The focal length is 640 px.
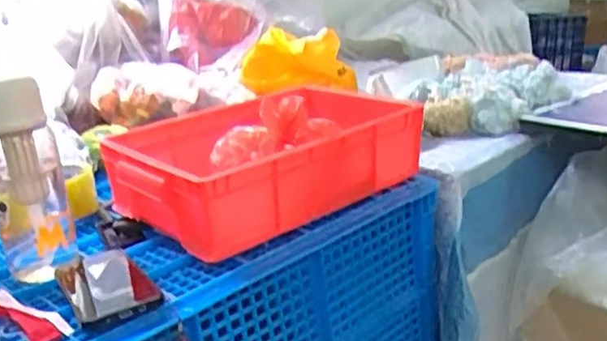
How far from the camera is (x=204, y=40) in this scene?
4.226 feet

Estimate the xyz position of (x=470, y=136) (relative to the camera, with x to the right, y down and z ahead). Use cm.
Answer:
(26.0, -5.3, 100.2)

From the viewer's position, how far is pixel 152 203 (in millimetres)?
713

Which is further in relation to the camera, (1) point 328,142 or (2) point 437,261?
(2) point 437,261

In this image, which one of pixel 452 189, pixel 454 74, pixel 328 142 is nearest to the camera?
pixel 328 142

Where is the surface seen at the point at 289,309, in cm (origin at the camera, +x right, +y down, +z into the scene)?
(-1.6, 15.3, 70.6)

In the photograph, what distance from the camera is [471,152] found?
3.068 feet

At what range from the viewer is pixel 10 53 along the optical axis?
1087 millimetres

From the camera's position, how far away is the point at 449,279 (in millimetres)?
886

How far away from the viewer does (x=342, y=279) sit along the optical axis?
2.501ft

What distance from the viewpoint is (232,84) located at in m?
1.230

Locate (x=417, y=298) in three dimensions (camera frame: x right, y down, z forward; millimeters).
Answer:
(154, 174, 872)

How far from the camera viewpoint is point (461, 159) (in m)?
0.910

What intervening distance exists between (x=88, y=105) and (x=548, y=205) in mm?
789

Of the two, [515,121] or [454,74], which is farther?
[454,74]

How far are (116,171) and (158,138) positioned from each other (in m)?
0.106

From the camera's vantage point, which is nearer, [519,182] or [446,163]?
[446,163]

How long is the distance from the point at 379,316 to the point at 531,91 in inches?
18.65

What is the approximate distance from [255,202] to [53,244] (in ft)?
0.764

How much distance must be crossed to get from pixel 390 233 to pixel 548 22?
1509 millimetres

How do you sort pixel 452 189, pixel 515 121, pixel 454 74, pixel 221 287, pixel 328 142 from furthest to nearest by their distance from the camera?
pixel 454 74 > pixel 515 121 > pixel 452 189 > pixel 328 142 > pixel 221 287

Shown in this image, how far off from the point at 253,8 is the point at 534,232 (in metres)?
0.727

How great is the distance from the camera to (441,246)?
0.887 meters
